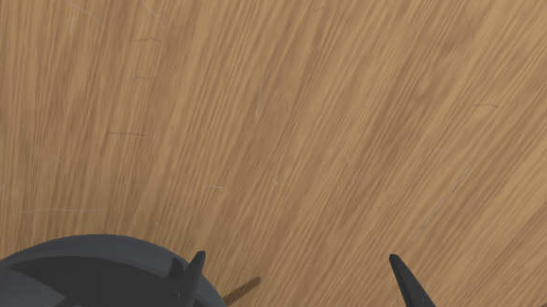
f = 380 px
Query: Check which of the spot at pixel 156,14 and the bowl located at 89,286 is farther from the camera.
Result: the bowl located at 89,286
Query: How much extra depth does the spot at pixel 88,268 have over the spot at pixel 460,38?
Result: 2.1 inches
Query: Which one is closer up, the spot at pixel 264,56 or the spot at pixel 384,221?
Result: the spot at pixel 264,56
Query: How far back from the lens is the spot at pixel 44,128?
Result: 7.5 inches
